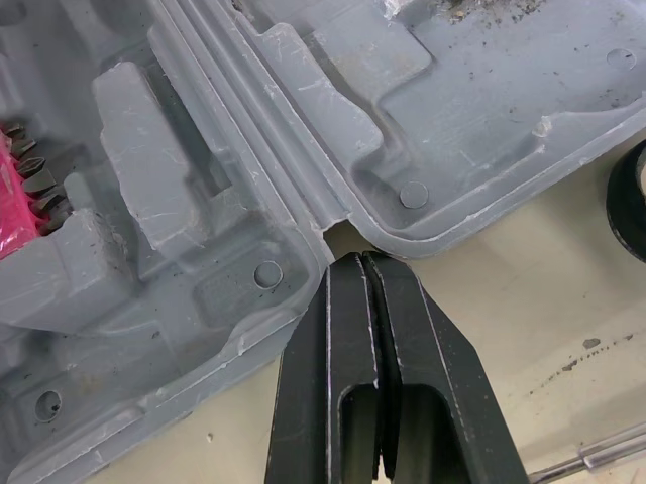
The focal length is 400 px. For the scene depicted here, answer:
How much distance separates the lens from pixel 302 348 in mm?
65

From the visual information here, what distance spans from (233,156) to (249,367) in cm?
5.3

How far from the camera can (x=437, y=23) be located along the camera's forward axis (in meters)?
0.116

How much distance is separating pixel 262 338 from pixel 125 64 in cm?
9.0

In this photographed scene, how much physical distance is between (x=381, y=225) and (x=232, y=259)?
4.5 centimetres

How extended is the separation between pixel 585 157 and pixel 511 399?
0.064 meters

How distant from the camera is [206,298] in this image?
11.2 cm

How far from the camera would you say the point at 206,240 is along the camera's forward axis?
10.7 centimetres

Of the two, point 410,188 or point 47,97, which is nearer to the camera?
point 410,188

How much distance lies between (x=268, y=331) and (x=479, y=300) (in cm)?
5.9

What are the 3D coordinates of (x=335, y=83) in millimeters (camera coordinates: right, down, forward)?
(4, -45, 113)

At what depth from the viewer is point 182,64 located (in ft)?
0.363

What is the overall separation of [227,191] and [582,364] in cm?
10.7

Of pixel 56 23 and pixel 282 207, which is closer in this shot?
pixel 282 207

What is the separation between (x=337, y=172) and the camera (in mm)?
93

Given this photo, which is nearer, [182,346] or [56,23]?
[182,346]

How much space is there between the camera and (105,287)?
0.104 metres

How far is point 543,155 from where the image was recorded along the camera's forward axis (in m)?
0.091

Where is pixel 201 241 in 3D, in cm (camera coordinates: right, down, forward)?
(-3.2, 0.0, 10.6)

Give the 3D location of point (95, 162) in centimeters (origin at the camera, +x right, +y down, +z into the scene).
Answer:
(-7.2, -2.5, 12.5)

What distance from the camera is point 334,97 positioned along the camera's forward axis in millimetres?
103
